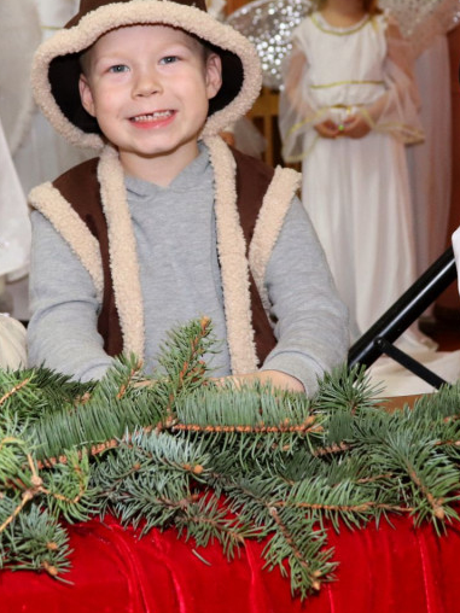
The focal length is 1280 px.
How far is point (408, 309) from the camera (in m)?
2.240
